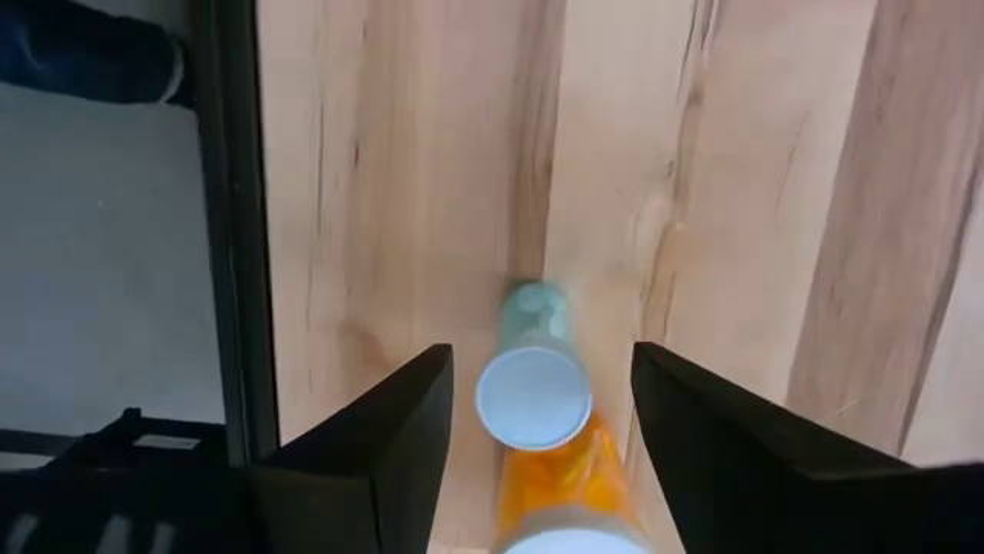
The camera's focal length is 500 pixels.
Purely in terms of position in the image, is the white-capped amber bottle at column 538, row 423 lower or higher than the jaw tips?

Lower

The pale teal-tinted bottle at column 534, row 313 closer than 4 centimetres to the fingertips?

No

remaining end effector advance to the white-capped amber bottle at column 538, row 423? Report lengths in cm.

Approx. 1.2 centimetres

